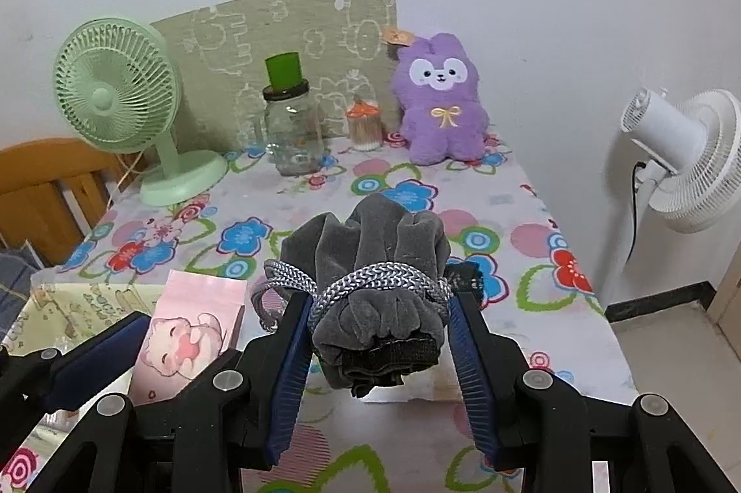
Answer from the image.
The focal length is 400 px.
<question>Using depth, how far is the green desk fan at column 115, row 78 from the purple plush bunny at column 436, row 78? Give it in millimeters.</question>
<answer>~473 millimeters</answer>
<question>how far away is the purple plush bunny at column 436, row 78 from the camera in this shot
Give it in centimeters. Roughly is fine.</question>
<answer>~59 centimeters</answer>
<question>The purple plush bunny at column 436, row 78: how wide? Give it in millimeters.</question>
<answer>~122 millimeters</answer>
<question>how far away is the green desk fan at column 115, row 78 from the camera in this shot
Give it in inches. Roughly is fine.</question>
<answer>~17 inches</answer>
